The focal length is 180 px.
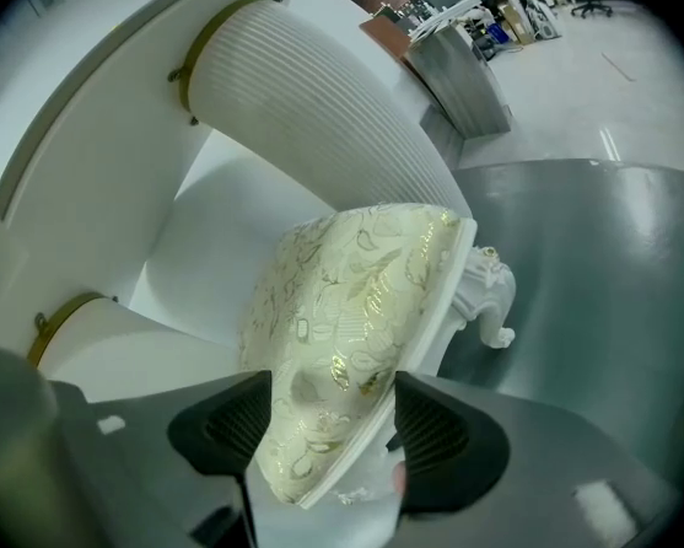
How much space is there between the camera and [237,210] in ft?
1.72

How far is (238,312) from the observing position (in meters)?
0.58

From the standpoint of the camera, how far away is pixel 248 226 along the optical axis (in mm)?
552

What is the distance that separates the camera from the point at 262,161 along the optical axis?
1.724ft

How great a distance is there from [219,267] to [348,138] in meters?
0.52

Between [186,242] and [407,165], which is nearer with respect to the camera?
[407,165]

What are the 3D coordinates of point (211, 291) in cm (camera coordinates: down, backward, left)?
(5.6, -52.3, 42.6)

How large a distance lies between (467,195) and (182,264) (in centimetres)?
95.0

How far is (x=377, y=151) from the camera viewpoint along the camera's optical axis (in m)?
0.28

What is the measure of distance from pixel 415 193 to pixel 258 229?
0.48 meters

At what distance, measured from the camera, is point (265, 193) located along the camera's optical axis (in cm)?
55.8

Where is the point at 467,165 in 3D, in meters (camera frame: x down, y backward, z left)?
(-0.670, -0.933, -0.773)

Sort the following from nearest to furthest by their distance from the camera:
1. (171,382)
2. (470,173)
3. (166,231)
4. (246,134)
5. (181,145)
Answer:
(171,382) → (246,134) → (181,145) → (166,231) → (470,173)

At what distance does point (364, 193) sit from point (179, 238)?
1.802ft

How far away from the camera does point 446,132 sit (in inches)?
37.67

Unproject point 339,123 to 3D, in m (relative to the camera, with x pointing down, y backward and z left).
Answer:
(-0.231, -0.240, 0.001)

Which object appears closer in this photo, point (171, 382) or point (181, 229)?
point (171, 382)

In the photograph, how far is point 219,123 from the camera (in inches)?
9.18

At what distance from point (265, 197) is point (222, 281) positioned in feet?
1.03

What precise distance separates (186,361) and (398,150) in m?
0.51

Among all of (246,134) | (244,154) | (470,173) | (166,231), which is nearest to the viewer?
(246,134)

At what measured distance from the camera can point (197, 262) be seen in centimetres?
48.6

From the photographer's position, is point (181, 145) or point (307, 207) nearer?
point (181, 145)
